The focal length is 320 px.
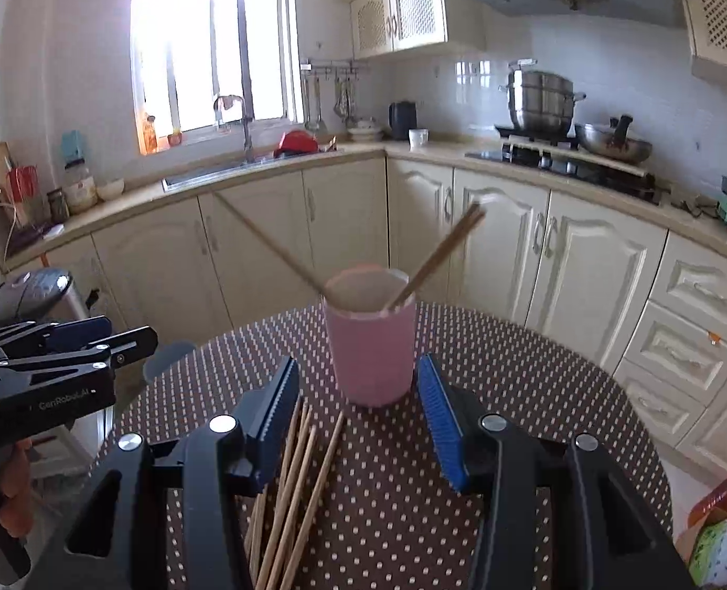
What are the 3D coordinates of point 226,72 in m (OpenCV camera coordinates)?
(-0.751, -1.216, 1.345)

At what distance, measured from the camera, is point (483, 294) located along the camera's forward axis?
1.254 metres

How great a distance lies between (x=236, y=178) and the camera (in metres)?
1.061

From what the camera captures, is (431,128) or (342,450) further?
(431,128)

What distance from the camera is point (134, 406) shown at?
0.289m

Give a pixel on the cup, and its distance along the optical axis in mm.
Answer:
(370, 335), 254 mm

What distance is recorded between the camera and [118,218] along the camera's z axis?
84.6 cm

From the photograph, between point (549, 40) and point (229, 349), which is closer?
point (229, 349)

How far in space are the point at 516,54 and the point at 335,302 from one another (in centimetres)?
166.0

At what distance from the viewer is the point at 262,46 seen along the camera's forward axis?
4.560 ft

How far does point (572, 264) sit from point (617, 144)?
0.433m

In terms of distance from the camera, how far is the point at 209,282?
1158 mm

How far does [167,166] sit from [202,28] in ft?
2.704

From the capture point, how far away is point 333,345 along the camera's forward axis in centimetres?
28.2

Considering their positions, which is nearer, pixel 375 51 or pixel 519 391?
pixel 519 391

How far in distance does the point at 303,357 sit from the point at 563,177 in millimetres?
943

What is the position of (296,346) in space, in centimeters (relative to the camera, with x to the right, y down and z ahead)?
(-8.1, 6.2, 38.4)

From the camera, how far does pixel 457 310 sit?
43.0 centimetres
